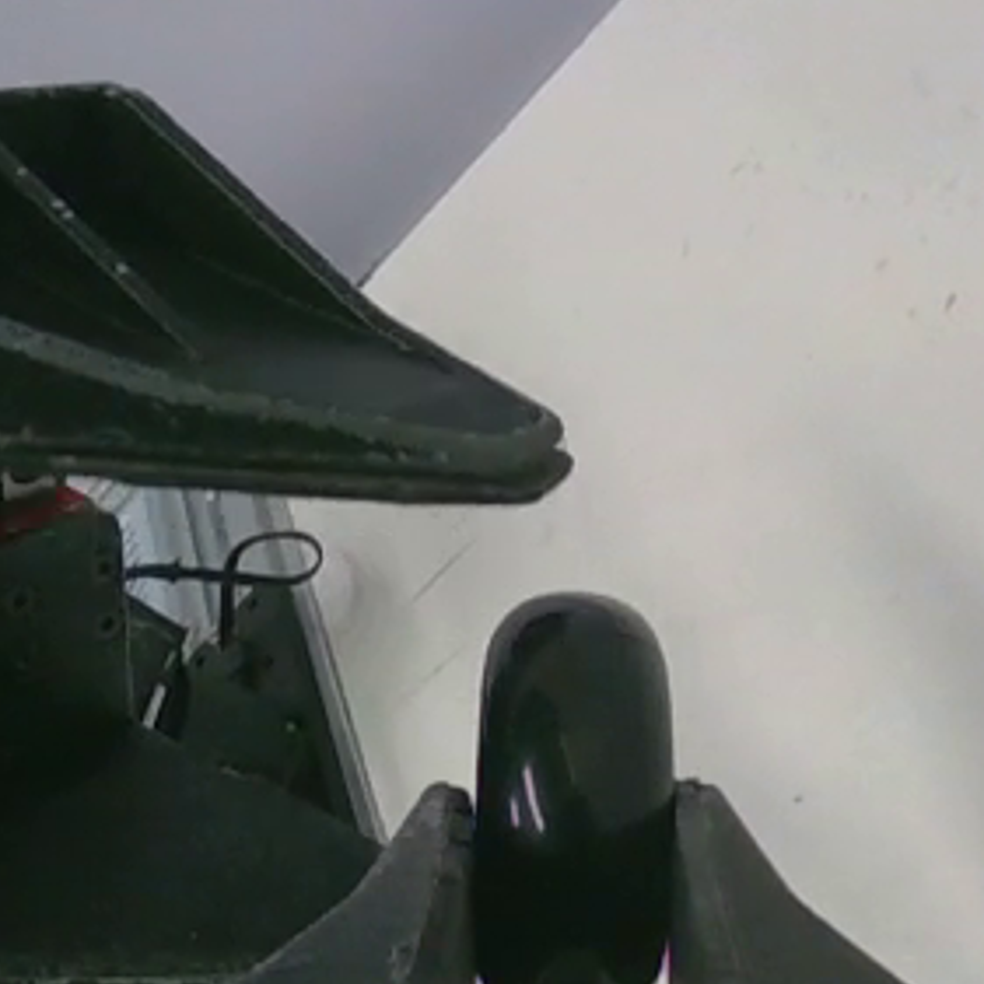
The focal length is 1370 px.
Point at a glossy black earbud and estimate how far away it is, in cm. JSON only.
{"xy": [576, 712], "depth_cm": 13.0}
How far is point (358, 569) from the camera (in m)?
0.586
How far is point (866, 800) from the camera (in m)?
0.378
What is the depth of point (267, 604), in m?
0.608
